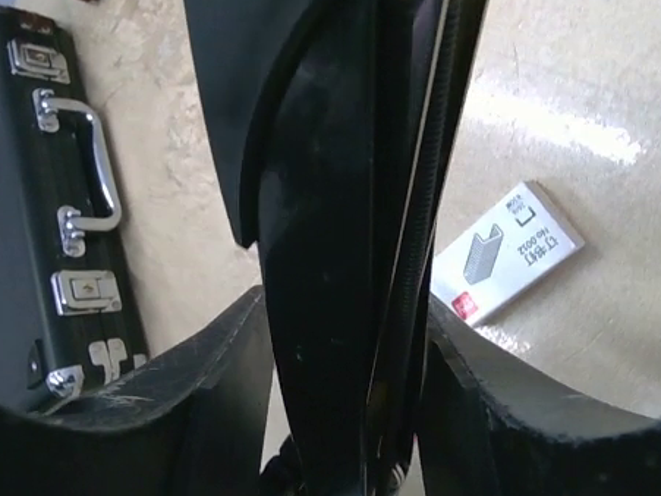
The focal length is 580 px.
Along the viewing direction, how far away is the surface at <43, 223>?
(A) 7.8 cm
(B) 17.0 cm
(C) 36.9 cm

(C) 36.9 cm

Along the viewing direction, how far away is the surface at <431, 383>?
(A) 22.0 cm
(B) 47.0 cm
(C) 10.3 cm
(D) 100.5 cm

(C) 10.3 cm

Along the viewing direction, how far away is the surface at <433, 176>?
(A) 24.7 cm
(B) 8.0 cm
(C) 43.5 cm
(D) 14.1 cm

(B) 8.0 cm

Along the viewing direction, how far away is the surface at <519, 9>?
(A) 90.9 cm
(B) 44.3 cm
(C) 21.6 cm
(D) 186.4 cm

(C) 21.6 cm

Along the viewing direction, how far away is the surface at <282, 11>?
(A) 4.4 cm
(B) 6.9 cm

(B) 6.9 cm

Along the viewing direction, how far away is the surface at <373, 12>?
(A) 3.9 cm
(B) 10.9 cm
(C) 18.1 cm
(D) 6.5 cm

(D) 6.5 cm

